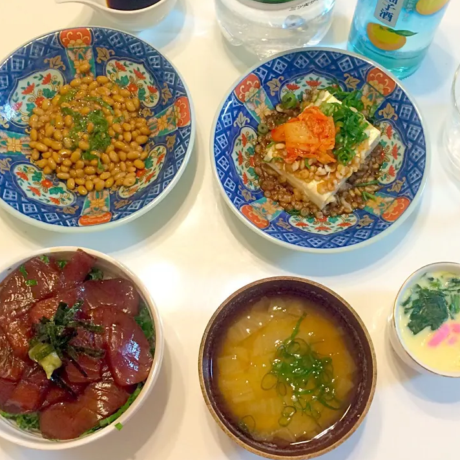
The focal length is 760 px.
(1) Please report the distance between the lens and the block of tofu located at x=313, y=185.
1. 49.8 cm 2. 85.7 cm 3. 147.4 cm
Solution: 1
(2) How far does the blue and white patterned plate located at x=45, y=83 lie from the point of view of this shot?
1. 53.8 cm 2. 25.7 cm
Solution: 1
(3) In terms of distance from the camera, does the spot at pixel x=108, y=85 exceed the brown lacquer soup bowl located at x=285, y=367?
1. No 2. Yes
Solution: 2
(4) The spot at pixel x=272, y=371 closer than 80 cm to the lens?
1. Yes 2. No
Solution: 1
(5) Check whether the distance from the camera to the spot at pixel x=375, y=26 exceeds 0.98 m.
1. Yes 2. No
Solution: 2
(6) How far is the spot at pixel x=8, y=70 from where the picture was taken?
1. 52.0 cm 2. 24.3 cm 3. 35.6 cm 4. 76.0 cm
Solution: 1
